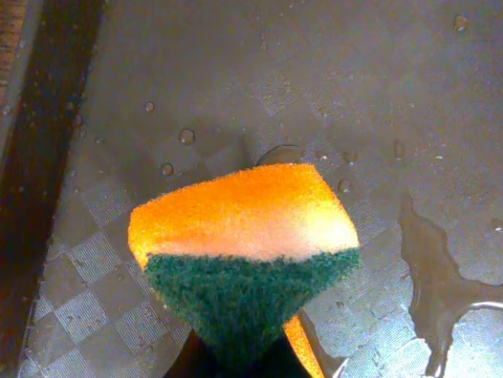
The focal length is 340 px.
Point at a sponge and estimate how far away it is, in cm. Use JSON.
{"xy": [243, 242], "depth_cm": 7.1}
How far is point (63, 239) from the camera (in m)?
0.10
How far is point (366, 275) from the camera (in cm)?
11.0
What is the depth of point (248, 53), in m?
0.11
